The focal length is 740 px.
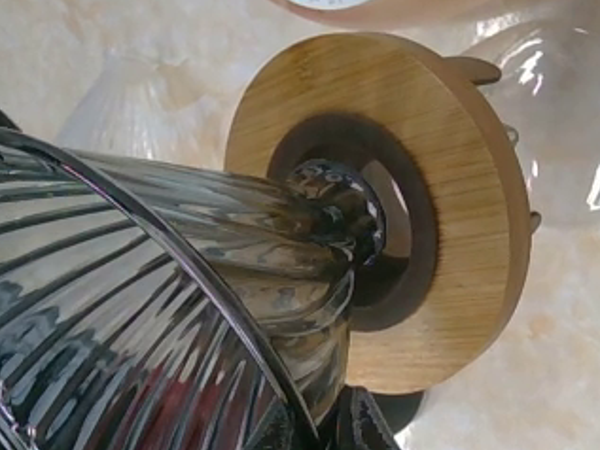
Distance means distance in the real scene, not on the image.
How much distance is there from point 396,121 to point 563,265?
6.64 inches

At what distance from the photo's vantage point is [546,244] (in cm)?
32.3

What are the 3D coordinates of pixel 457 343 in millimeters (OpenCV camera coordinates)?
(41, 30, 187)

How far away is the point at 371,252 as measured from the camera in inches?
7.61

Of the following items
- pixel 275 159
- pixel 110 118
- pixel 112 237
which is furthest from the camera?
pixel 110 118

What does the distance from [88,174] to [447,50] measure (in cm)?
23.8

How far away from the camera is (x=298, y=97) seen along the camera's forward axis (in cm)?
20.5

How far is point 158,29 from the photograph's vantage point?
46.8 cm

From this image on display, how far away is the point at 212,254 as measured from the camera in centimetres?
13.5

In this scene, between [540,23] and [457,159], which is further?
[540,23]

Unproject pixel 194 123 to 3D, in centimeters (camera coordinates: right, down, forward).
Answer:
(-6.4, -6.1, 46.6)

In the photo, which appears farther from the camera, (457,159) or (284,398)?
(457,159)

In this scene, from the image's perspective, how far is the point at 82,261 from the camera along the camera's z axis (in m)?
0.170

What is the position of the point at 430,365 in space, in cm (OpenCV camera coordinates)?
(3.5, 3.8, 19.5)

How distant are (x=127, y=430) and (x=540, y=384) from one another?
0.226 metres

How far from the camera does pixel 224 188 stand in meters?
0.159

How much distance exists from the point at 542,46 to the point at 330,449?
0.792ft

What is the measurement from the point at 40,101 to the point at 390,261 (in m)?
0.457

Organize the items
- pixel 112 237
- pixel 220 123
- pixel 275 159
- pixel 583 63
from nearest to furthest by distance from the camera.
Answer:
1. pixel 112 237
2. pixel 275 159
3. pixel 583 63
4. pixel 220 123

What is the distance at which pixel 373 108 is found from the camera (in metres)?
0.188

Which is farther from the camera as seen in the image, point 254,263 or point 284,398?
point 254,263

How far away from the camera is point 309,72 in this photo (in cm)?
20.0

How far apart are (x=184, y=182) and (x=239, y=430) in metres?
0.064
